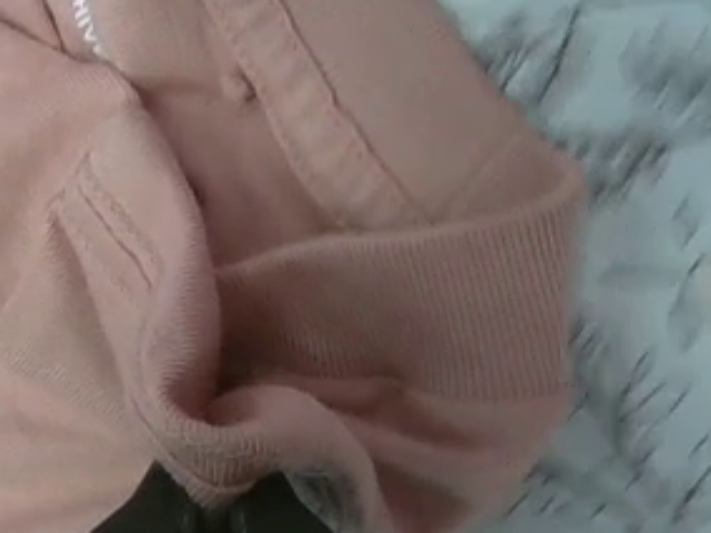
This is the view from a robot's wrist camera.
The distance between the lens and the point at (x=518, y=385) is 0.135 m.
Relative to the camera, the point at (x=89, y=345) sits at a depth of 0.146 m.
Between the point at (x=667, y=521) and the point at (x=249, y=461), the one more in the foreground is the point at (x=249, y=461).
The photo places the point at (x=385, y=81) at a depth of 0.134 m.
